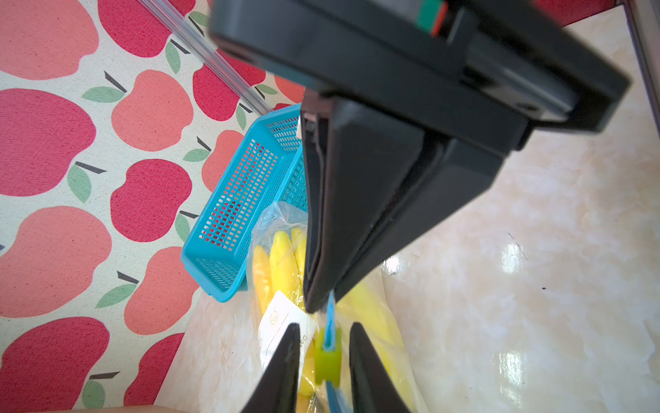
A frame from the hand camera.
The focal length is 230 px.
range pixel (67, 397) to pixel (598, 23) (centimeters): 98.5
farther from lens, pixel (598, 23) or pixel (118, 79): pixel (118, 79)
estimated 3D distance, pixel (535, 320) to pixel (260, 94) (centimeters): 75.0
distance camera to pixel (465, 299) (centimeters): 24.1
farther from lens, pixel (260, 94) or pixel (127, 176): pixel (260, 94)
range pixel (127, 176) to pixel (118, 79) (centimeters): 19.8
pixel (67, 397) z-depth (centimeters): 42.7
